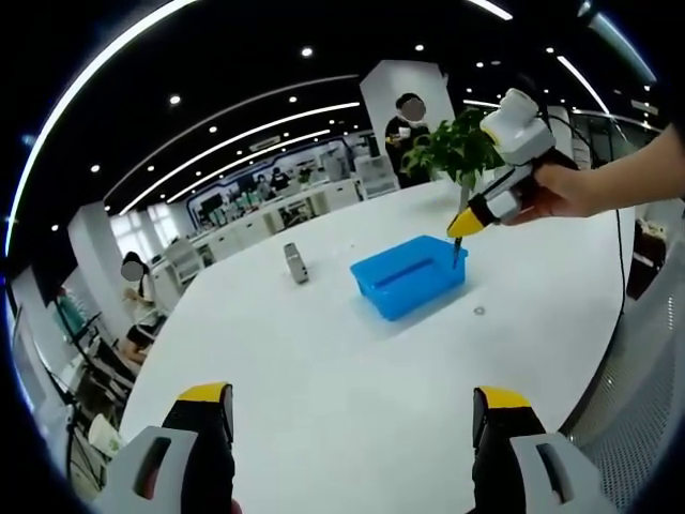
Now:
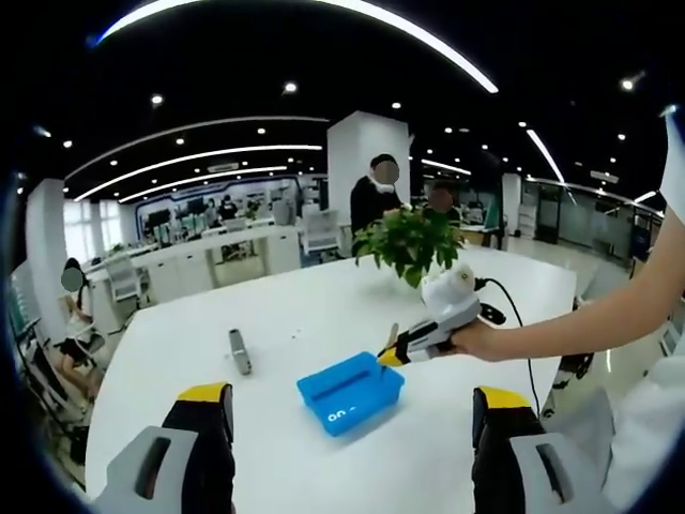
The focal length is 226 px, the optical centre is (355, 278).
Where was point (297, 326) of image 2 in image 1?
[355, 238]
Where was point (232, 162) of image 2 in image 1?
[273, 136]
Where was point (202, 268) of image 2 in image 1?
[264, 233]
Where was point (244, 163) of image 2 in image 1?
[285, 134]
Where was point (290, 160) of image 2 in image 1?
[331, 122]
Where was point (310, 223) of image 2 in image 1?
[364, 172]
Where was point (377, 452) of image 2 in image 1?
[444, 334]
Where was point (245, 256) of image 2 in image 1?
[306, 220]
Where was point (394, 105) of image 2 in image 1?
[417, 48]
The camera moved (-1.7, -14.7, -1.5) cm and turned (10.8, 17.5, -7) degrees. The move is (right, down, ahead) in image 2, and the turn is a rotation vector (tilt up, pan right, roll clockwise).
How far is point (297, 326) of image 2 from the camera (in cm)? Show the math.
Match in image 1: (355, 238)
Lens distortion: small
With the camera's turn undone = (355, 238) rotated by (-10.8, -17.5, 7) degrees = (287, 276)
Shift in y = 276 - 326 = -50 px
Pixels from centre = 276 - 278 = -2 px
Depth = (focal length * move down - pixels from centre * move ahead) / shift = (226 * (-14.7) - (-2) * (-1.5)) / (-50) = (-3322.2 - 3) / (-50) = -3325.2 / (-50) = 66.5 cm
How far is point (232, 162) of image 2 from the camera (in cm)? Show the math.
Match in image 1: (273, 136)
Lens distortion: too large to triangulate
Depth: about 460.8 cm
